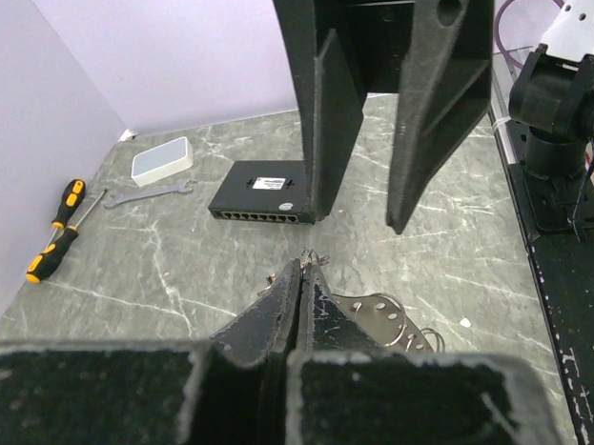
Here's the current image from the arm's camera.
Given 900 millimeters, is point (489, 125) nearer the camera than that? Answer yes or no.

yes

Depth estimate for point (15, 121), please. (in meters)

around 0.673 meters

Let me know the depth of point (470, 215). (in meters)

around 0.480 meters

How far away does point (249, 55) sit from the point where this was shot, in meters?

around 0.739 meters

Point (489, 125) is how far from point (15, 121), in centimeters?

around 72.6 centimeters

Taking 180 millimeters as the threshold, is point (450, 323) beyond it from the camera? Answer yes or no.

yes

